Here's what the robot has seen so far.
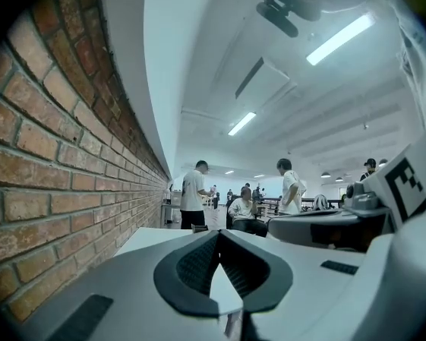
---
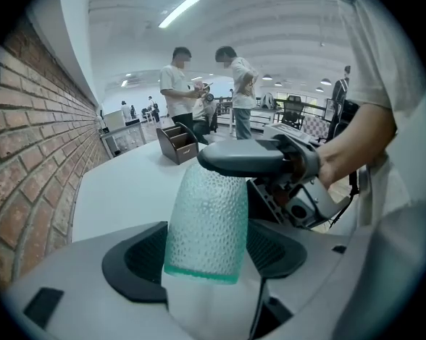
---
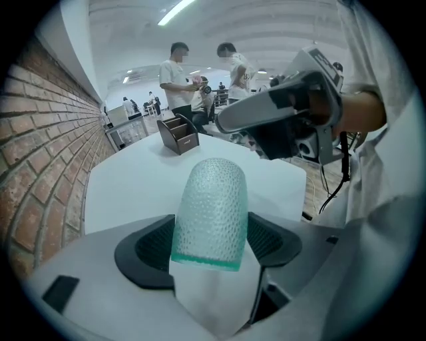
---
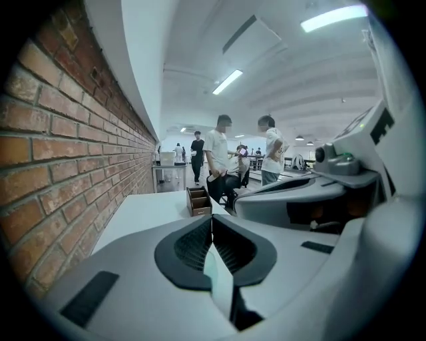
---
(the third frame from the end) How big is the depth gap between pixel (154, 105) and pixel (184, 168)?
My estimate is 3.47 m.
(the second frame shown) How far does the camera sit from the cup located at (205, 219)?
About 0.07 m from the camera.
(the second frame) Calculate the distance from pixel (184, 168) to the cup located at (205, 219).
Around 0.31 m.
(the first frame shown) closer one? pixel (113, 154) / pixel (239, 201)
It looks like pixel (113, 154) is nearer.
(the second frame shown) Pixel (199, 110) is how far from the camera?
It's 1.83 m away.
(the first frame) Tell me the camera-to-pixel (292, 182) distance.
1.30 m or so.
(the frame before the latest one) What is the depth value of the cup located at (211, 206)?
It's 0.07 m away.
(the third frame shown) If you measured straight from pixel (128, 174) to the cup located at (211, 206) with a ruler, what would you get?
Estimated: 0.38 m.
